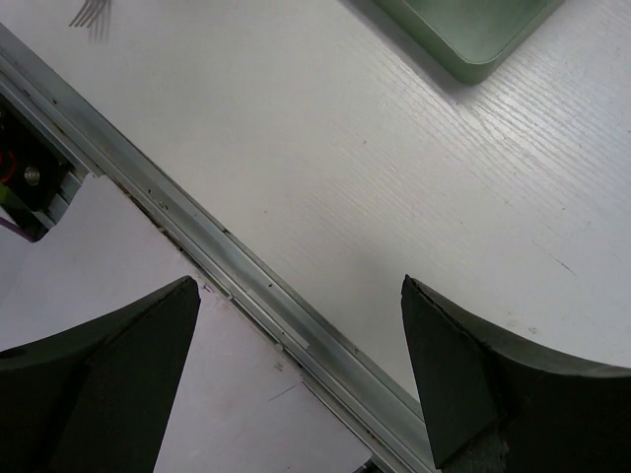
camera to the green tray at <473, 39> longer than camera to the table at <301, 335>?
Options: No | Yes
Answer: No
the depth at the spot at <224, 118>?
Options: 12.0cm | 16.8cm | 33.2cm | 23.6cm
Answer: 33.2cm
Need depth of the spot at <286, 452> from the camera.
Options: 35.7cm | 72.4cm | 17.6cm
Answer: 35.7cm
